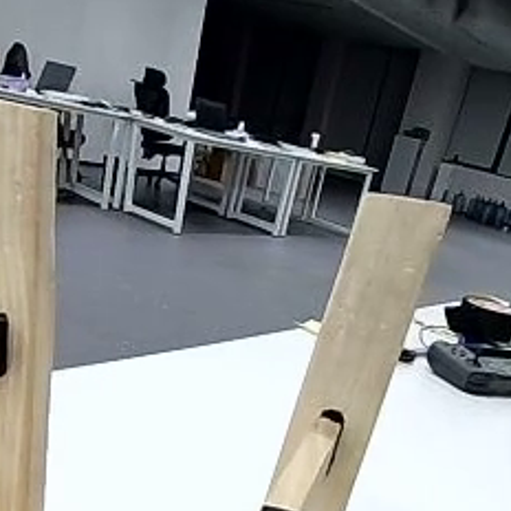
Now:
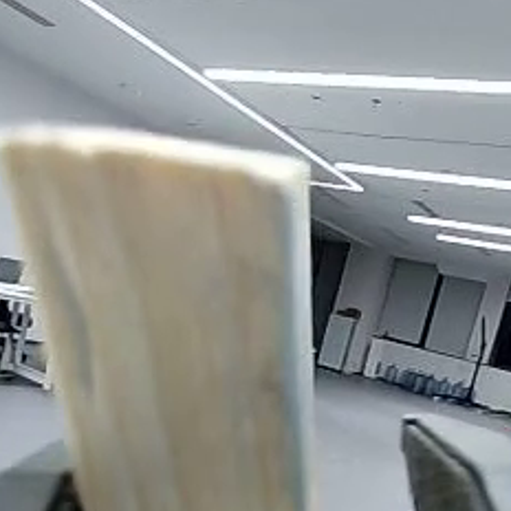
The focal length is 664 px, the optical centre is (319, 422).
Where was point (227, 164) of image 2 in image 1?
moved
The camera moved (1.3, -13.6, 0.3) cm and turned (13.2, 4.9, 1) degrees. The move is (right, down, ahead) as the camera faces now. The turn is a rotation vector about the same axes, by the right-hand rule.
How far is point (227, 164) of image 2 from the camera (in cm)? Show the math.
Same point in image 1: it moved, so can't triangulate
Depth by eye ≈ 6.0 cm
